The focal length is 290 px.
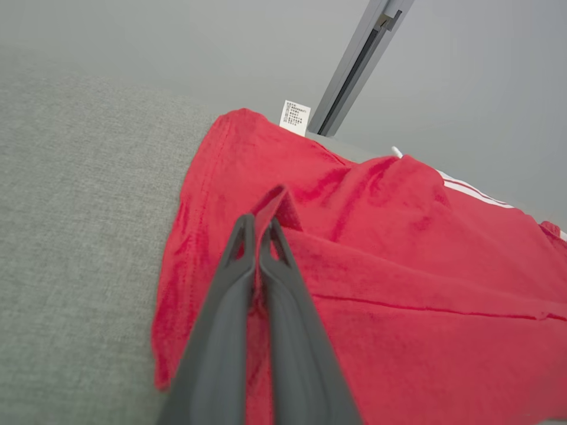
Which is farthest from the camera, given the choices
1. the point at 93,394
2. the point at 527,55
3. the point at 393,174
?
the point at 527,55

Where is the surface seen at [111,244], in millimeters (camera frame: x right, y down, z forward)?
(-81, 15, 132)

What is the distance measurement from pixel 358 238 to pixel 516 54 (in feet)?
2.113

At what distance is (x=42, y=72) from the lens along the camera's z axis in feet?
0.729

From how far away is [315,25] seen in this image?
0.503m

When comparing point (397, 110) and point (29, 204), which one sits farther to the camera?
point (397, 110)

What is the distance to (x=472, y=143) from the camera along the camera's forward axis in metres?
0.705

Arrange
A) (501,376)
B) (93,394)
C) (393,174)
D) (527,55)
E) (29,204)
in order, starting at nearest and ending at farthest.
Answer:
(93,394), (29,204), (501,376), (393,174), (527,55)

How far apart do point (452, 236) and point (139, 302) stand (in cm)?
23.4

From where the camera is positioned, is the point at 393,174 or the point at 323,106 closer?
the point at 393,174

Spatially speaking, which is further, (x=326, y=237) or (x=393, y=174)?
(x=393, y=174)

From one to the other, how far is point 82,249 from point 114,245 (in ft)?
0.044

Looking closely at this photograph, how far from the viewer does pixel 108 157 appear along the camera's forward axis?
0.174 m

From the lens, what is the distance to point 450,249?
0.751 feet

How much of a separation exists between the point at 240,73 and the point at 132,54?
0.200m

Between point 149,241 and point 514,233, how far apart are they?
34.6cm

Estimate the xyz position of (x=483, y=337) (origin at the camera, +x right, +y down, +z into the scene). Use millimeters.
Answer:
(113, 71, 168)

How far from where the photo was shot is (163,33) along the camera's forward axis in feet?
1.574

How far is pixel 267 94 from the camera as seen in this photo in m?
0.578

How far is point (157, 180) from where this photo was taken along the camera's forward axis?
0.569ft

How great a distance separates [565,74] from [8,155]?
90.8 cm

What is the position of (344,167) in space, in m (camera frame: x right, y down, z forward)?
(0.054, -0.040, 0.256)

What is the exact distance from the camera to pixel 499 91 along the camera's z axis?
62.1 cm
